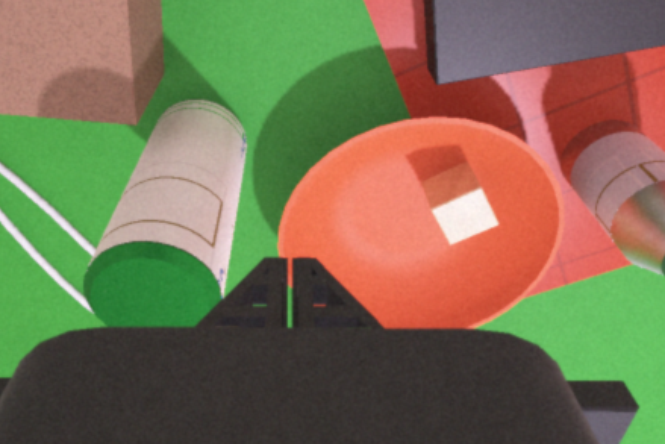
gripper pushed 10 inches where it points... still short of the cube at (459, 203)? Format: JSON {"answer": false}
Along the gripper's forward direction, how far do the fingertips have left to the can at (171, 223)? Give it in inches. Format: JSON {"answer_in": 2.6}
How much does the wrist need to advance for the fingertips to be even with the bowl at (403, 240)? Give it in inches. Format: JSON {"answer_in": 7.0}
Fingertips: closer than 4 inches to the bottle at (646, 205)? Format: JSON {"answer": false}
